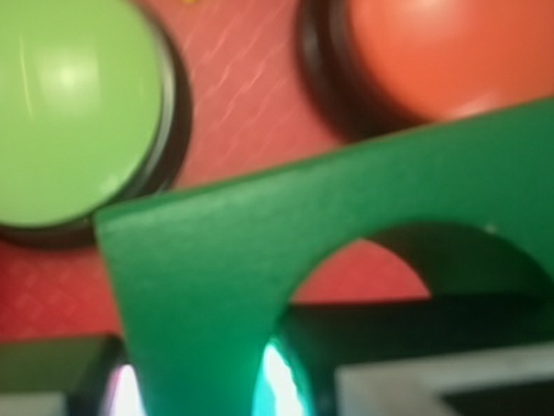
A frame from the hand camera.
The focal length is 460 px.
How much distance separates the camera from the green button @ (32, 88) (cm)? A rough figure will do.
11 cm

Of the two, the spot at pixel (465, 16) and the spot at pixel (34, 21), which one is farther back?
The spot at pixel (465, 16)

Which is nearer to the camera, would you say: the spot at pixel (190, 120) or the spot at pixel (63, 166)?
The spot at pixel (63, 166)

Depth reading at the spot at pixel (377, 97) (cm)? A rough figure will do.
14 cm

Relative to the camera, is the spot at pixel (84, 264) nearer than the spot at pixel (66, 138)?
No

